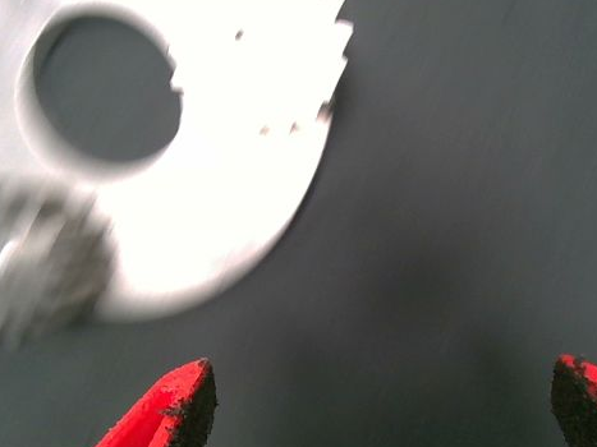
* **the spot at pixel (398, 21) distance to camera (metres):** 0.15
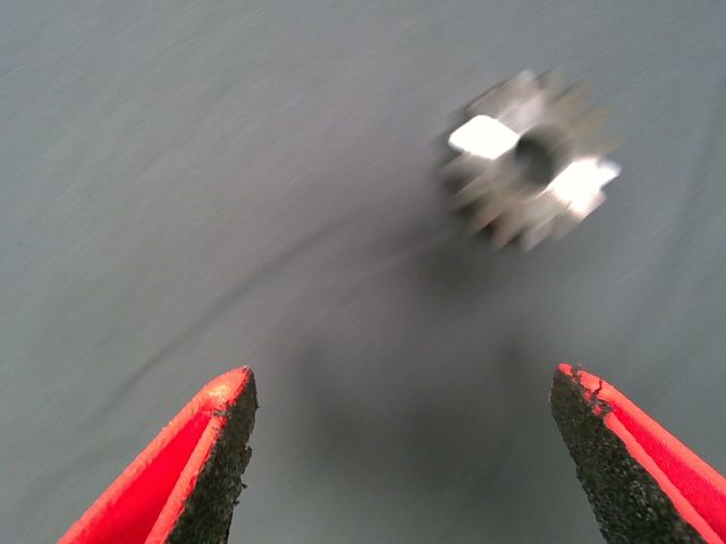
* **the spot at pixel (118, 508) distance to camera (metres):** 0.06
